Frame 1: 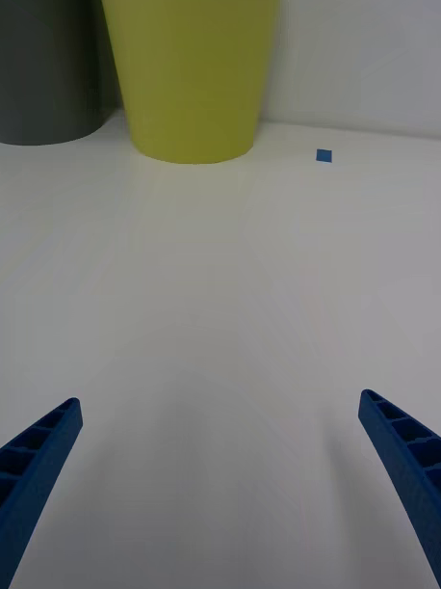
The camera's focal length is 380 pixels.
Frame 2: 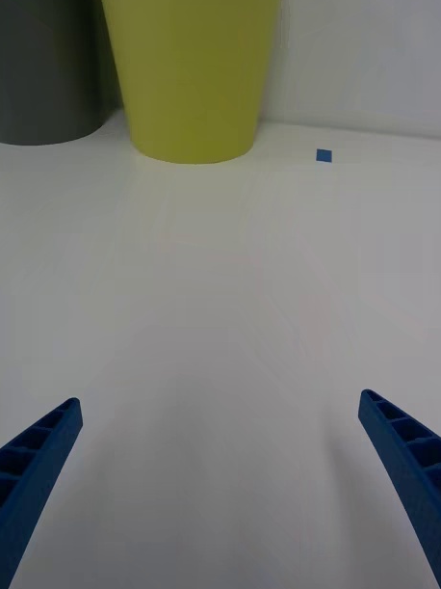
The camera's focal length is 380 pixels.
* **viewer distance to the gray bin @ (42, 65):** 40.3 centimetres.
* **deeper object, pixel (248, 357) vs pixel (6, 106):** Pixel (6, 106).
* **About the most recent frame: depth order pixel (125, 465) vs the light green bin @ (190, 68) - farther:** The light green bin @ (190, 68).
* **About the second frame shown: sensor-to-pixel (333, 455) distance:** 19.0 centimetres.
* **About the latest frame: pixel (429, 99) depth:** 51.1 centimetres.
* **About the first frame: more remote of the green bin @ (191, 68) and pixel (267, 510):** The green bin @ (191, 68).
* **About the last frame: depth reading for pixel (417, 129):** 54.0 centimetres.
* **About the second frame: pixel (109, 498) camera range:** 17.0 centimetres.
